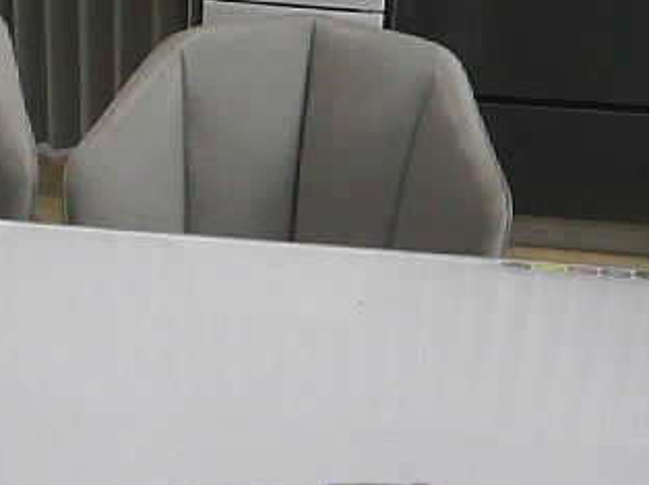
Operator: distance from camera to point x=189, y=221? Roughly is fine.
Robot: 1181 millimetres.
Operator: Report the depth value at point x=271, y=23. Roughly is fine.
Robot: 1206 millimetres.
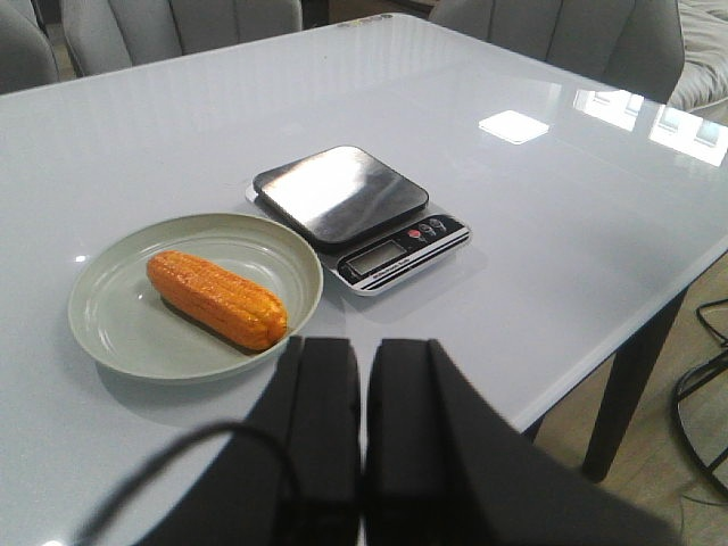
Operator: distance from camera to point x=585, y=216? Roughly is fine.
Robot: 603 millimetres.
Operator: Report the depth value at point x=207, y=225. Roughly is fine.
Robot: 530 millimetres.
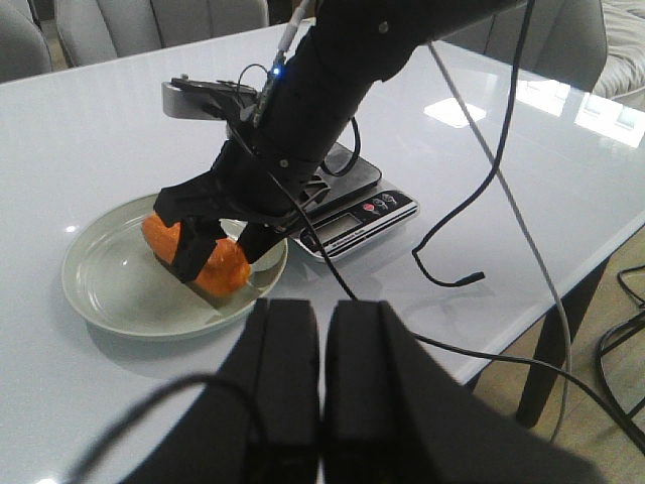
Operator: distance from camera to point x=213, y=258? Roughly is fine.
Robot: 413 millimetres.
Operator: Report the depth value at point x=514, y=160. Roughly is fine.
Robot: 662 millimetres.
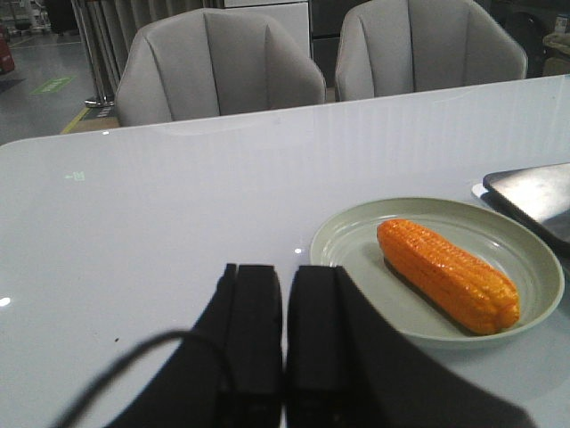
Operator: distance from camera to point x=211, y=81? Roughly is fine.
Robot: 1111 millimetres.
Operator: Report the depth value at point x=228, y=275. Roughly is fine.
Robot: 105 millimetres.
